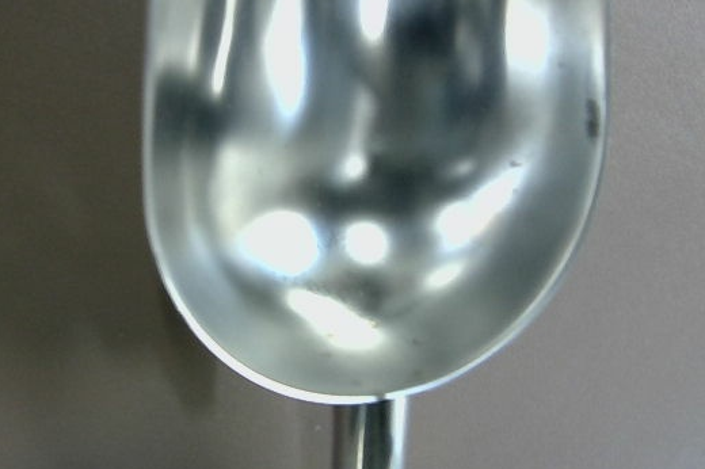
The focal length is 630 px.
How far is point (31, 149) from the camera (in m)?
0.15
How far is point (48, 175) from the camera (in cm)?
15.3
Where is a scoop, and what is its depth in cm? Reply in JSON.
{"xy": [374, 79], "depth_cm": 14.1}
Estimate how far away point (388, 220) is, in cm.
14.0
